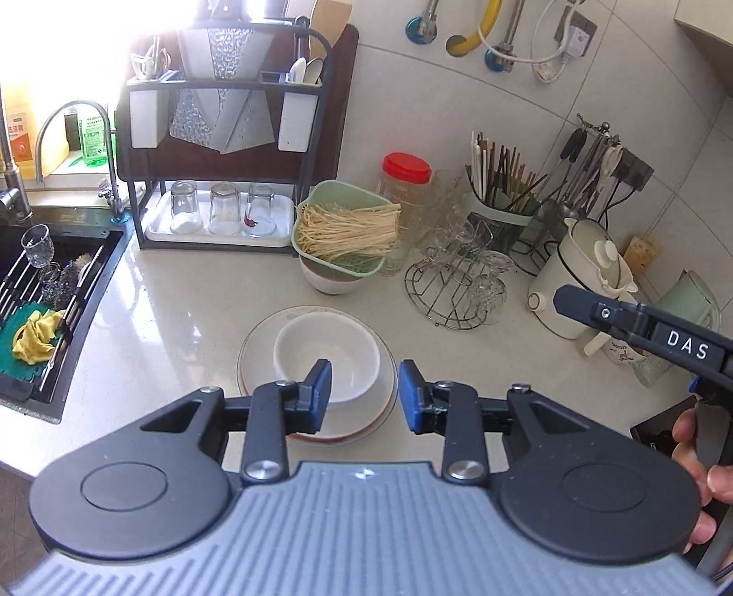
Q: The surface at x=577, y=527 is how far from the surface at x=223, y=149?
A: 54.2 cm
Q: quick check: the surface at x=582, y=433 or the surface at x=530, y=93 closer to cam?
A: the surface at x=582, y=433
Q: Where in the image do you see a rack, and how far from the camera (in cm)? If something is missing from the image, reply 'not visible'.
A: x=220, y=123, 41.4 cm
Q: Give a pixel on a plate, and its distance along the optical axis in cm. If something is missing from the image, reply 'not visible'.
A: x=257, y=348, 42.7 cm
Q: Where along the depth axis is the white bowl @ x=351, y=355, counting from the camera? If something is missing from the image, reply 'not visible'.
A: 42.9 cm
